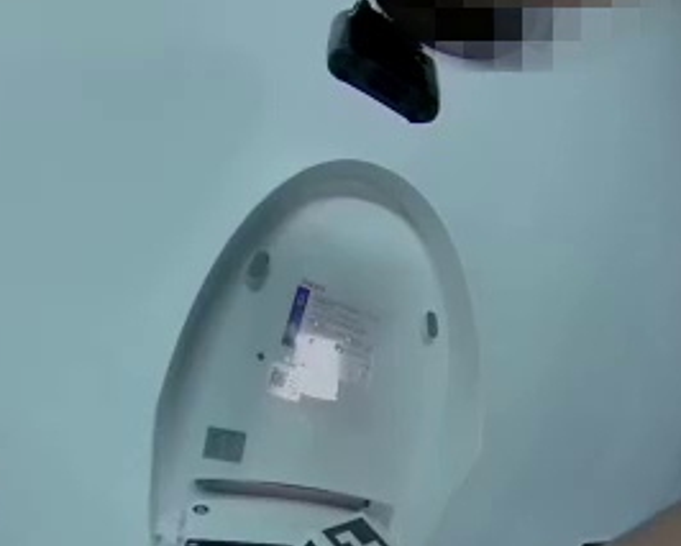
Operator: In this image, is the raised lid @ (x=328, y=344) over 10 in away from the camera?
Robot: Yes.
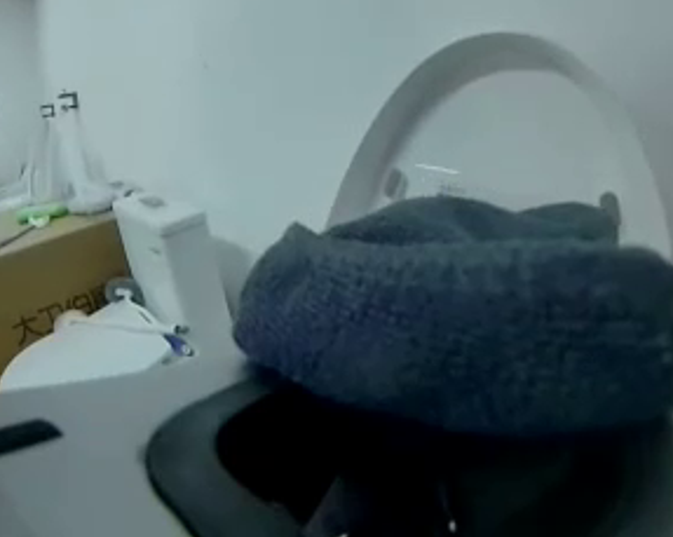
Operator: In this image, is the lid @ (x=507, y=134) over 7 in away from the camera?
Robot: Yes.
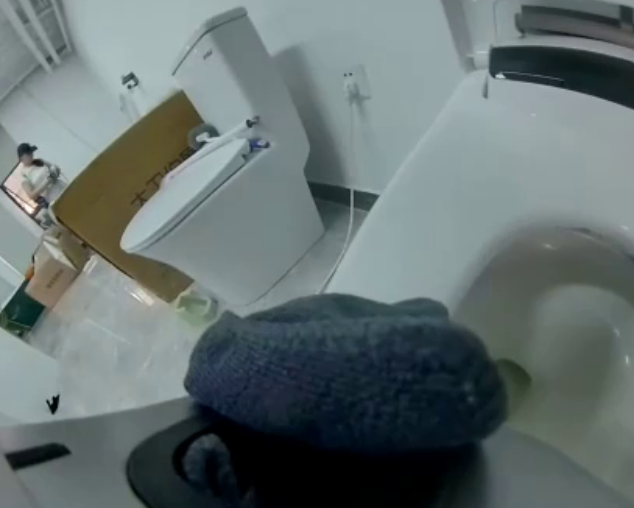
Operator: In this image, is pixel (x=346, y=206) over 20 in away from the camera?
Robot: Yes.
